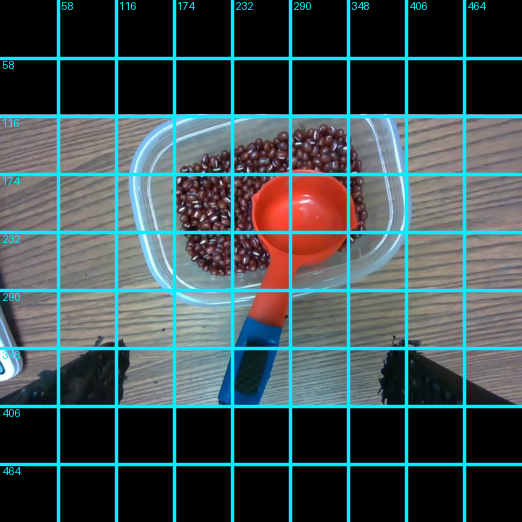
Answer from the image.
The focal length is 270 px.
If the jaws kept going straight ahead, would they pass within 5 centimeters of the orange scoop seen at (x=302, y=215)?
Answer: yep
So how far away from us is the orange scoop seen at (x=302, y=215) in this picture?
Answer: approximately 18.5 centimeters
